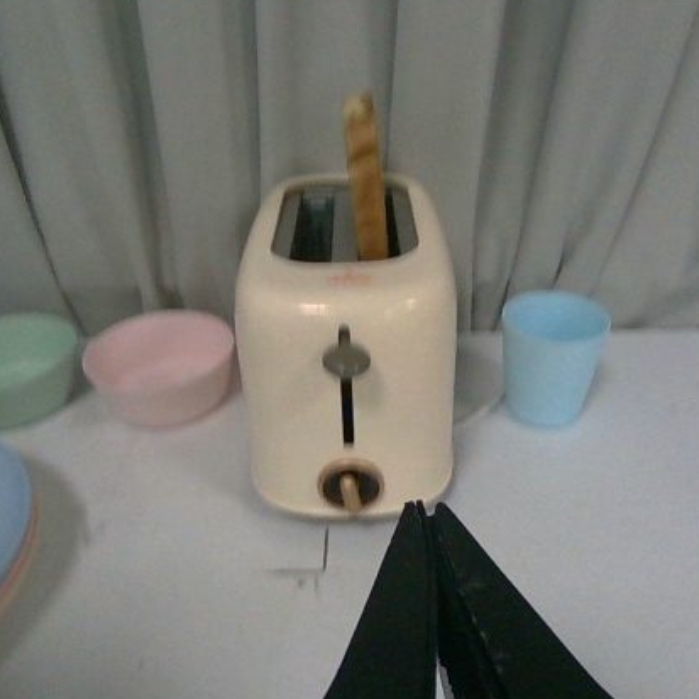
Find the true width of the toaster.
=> Maybe 4.8 in.
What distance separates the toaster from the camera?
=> Looks like 13.6 in.
